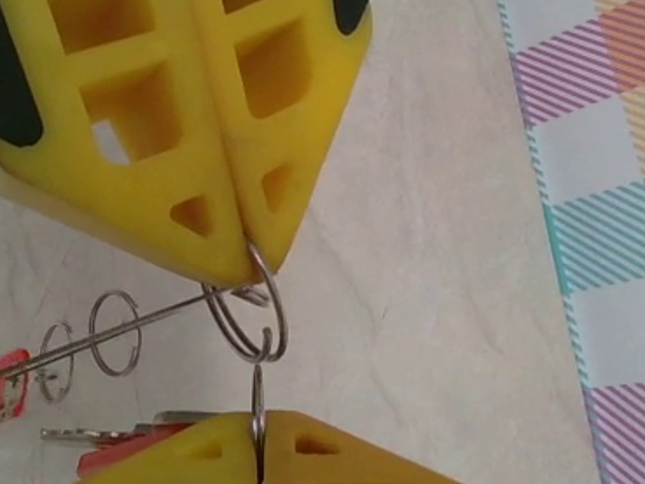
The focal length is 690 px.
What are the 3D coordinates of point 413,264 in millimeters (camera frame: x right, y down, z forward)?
(63, 15, 494)

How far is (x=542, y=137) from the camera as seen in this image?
72.3 centimetres

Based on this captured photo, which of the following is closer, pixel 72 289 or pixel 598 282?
pixel 72 289

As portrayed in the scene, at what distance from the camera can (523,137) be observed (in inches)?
26.91

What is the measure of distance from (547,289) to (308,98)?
583 millimetres

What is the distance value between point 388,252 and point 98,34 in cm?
40.6

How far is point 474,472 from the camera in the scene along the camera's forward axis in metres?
0.48

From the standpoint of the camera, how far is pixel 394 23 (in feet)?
1.86

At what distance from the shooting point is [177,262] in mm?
85

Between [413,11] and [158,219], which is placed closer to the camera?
[158,219]

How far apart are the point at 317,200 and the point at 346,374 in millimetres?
109

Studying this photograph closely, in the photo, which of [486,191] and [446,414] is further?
[486,191]

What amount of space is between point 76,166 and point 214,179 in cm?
1.7

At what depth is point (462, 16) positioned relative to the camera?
26.04 inches

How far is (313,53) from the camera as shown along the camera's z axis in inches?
3.31

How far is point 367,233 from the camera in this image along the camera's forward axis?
46.6 centimetres

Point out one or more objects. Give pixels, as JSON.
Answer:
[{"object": "small ring", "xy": [257, 390]}, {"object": "keyring", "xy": [100, 325]}]

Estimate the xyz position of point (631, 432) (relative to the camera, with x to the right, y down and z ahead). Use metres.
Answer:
(0.265, 0.163, 0.633)
